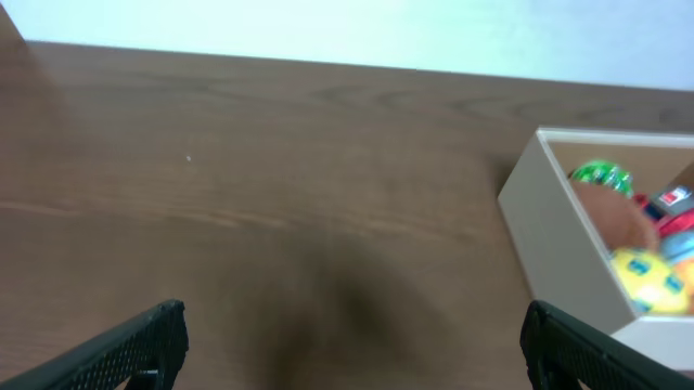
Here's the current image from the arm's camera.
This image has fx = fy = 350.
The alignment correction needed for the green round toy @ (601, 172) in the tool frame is 25.2 centimetres right and 6.1 centimetres down.
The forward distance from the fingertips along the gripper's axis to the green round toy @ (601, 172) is 25.5 centimetres.
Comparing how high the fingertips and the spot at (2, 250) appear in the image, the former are lower.
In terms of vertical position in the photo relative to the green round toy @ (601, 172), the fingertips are further down.
